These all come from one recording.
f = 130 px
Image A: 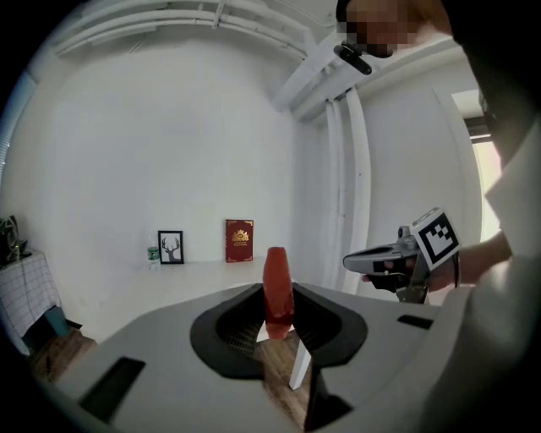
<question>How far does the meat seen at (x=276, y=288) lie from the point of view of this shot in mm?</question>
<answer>~92 millimeters</answer>
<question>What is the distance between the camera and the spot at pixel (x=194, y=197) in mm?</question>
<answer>~702 millimeters</answer>
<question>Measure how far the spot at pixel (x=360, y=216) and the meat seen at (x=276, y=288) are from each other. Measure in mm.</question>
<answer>~705 millimeters</answer>
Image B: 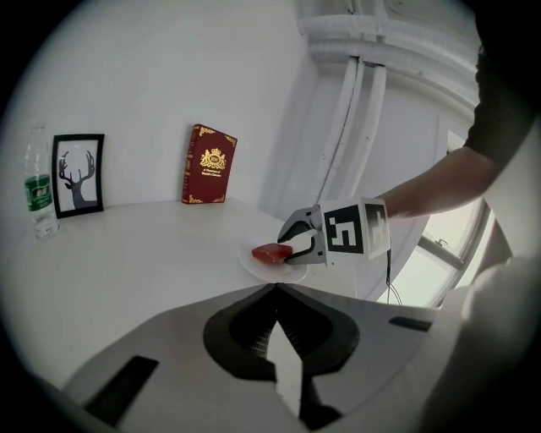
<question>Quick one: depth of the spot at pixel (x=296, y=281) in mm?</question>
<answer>~223 millimeters</answer>
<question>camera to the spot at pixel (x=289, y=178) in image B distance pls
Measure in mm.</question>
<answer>~1042 millimeters</answer>
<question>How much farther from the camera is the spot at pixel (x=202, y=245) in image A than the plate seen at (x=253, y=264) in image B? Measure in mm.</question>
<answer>501 millimeters</answer>
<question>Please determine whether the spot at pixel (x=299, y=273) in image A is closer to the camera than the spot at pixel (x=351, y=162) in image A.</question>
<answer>no</answer>
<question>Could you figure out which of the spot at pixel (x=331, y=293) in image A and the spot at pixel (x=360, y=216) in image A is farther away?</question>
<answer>the spot at pixel (x=360, y=216) in image A</answer>
